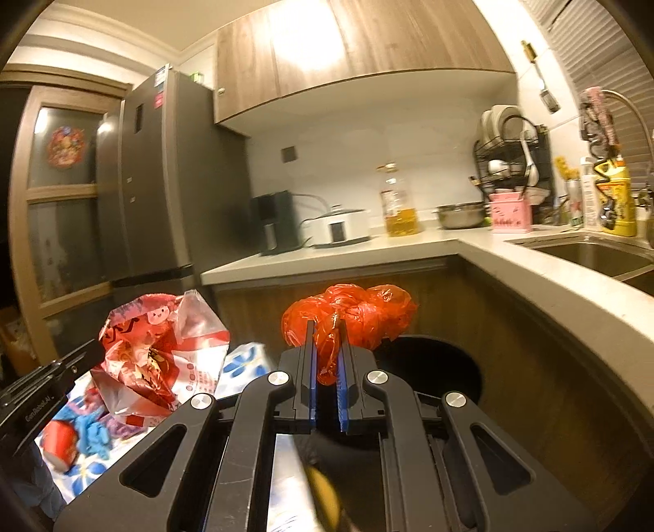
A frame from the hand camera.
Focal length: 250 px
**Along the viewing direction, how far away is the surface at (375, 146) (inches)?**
49.1 in

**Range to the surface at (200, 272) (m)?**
0.980 m

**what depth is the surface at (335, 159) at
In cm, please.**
131.4 cm

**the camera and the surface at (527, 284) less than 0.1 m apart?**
nope

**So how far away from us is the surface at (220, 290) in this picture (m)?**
0.991 m

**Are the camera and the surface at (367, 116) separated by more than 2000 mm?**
nope

